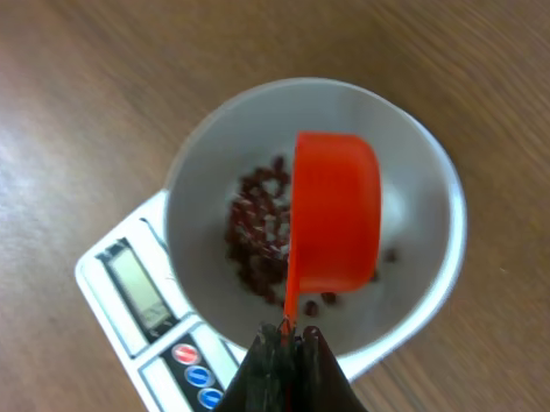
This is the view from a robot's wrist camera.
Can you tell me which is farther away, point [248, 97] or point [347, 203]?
Point [248, 97]
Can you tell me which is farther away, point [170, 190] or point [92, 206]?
Point [92, 206]
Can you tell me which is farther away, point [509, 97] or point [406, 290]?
Point [509, 97]
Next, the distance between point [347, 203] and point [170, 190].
3.5 inches
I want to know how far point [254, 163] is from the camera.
7.9 inches
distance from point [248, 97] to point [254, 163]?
1.6 inches
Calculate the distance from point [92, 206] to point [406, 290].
8.6 inches
